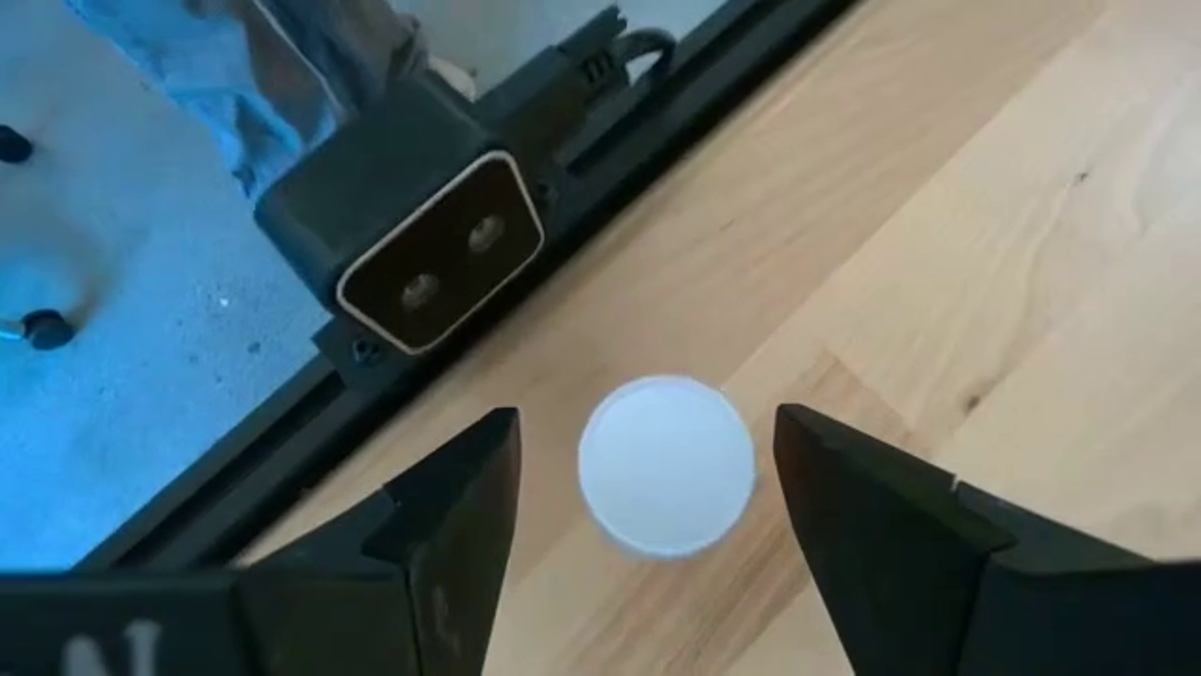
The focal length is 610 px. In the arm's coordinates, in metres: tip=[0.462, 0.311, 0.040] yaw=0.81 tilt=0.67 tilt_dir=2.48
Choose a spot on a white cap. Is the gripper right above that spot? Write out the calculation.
White cap: at (665, 444)
Where the gripper would land: (658, 441)
Gap right in the picture ≈ 0.000 m
Gap up in the picture ≈ -0.003 m
Picture right, in the arm's axes = (cos(yaw), sin(yaw)) = (cos(0.81), sin(0.81)) = (0.689, 0.724)
Picture up, in the arm's axes = (-sin(yaw), cos(yaw)) = (-0.724, 0.689)
Move = gap right × picture right + gap up × picture up = 0.000 × (0.689, 0.724) + (-0.003) × (-0.724, 0.689) = (0.002, -0.002) m
New position = tip + move = (0.462, 0.311) + (0.002, -0.002) = (0.464, 0.309) m
Distance to move = √(0.002² + (-0.002)²) = 0.003 m
Lined up (within 0.02 m)? 0.003 < 0.02, so yes
